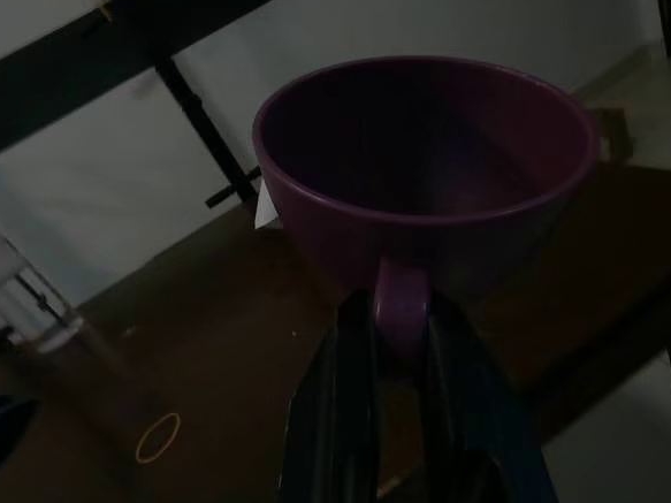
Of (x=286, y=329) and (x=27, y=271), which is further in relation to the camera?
(x=27, y=271)

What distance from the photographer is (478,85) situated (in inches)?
5.72

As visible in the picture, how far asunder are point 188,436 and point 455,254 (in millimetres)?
320

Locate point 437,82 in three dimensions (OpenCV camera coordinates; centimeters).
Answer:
(3.3, -5.4, 14.9)

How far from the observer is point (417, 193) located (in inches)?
6.64

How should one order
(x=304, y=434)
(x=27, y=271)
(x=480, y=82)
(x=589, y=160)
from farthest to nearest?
(x=27, y=271) → (x=480, y=82) → (x=589, y=160) → (x=304, y=434)

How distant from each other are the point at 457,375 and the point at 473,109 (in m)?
0.10

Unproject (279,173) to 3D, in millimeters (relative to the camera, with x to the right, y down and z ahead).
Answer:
(-13, -17, 103)

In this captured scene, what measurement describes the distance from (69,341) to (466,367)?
0.77 meters

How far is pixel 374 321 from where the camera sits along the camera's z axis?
92 millimetres

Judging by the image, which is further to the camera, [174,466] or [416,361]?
[174,466]

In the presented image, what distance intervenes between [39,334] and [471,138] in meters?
0.75

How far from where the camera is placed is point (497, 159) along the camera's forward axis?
0.15 metres

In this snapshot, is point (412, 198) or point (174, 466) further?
point (174, 466)

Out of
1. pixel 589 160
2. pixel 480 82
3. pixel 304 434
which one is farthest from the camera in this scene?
pixel 480 82

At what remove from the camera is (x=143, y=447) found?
0.37 metres

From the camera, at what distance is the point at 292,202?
0.339ft

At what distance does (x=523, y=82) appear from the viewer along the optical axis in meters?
0.14

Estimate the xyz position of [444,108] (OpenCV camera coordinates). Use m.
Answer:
(0.036, -0.047, 0.152)

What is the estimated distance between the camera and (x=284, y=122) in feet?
0.45

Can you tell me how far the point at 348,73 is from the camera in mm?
145

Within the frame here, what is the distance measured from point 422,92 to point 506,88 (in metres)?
0.03

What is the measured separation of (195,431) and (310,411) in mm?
316
